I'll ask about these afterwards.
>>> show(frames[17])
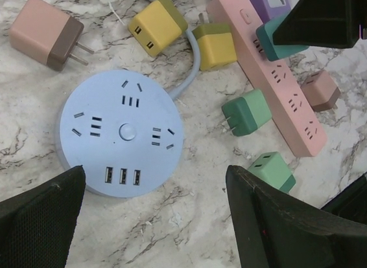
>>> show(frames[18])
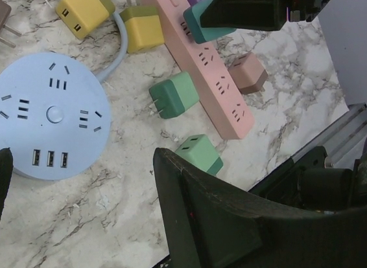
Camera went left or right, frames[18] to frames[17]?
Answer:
Left.
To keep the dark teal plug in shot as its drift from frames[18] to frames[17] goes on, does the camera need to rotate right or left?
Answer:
Right.
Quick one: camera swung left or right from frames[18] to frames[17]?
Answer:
Left.
